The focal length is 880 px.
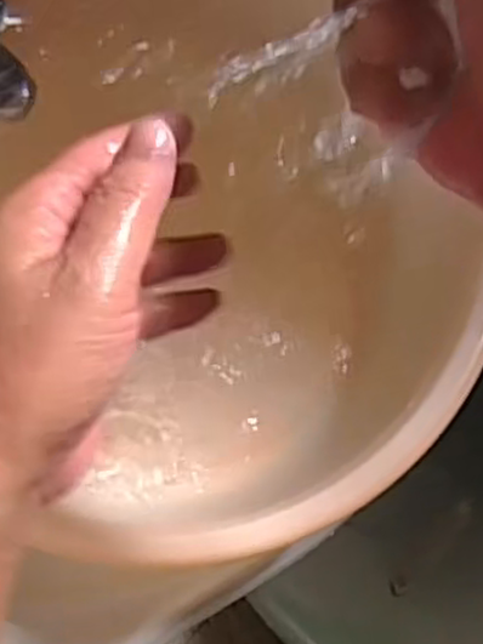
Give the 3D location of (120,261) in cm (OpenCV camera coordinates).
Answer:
(-3.6, -1.7, 26.4)

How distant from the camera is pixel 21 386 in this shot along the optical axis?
24.6 cm

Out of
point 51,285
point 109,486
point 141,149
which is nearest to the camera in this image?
point 51,285

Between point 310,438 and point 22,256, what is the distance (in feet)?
1.162

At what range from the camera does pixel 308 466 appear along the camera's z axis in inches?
23.01

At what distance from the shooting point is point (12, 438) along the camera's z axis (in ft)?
0.816

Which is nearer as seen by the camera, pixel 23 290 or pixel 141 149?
pixel 23 290

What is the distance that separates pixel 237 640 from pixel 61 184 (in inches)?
42.68

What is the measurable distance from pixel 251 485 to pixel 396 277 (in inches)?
6.40

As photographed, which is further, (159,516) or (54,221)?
(159,516)

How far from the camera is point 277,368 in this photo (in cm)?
58.6

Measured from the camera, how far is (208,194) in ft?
1.867

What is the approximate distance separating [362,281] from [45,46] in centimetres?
26.2

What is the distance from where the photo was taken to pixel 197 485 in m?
0.570

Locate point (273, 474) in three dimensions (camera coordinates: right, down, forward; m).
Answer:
(0.022, 0.102, 0.581)

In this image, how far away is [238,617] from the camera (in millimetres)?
1243

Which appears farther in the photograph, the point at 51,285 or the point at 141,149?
the point at 141,149

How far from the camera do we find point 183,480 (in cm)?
56.8

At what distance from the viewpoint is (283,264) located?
22.97 inches

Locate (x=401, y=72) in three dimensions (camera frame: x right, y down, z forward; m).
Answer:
(0.046, -0.071, 0.278)

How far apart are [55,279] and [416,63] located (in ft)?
0.402

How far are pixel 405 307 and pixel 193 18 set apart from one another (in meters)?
0.248

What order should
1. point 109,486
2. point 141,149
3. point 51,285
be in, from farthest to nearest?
point 109,486 > point 141,149 > point 51,285
